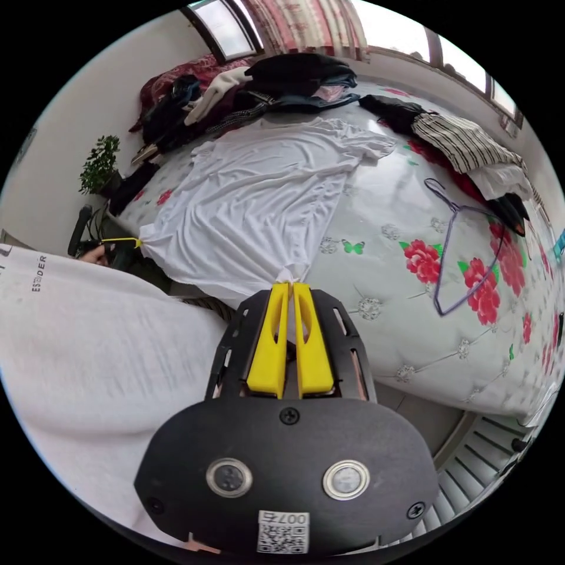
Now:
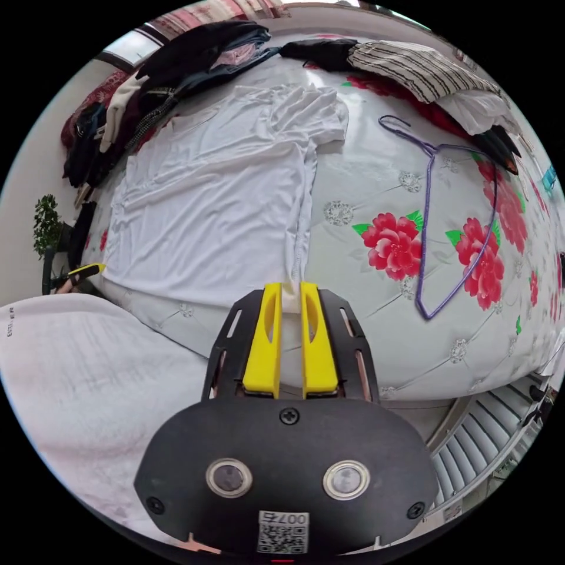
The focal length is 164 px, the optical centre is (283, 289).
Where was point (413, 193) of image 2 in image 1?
[438, 233]
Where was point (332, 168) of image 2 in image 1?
[389, 204]
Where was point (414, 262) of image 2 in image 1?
[434, 274]
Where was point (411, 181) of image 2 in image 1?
[438, 225]
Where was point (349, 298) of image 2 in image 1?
[391, 285]
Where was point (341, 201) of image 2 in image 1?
[393, 225]
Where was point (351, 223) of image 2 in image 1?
[397, 240]
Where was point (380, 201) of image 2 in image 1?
[416, 232]
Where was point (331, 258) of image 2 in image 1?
[382, 257]
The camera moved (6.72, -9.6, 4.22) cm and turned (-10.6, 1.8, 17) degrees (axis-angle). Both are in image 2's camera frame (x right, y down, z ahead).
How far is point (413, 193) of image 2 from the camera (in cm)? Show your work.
Match in image 1: (438, 233)
Lens distortion: too large to triangulate
Estimated depth ≈ 14.0 cm
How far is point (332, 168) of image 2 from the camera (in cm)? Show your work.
Match in image 1: (389, 204)
Lens distortion: too large to triangulate
Estimated depth ≈ 16.3 cm
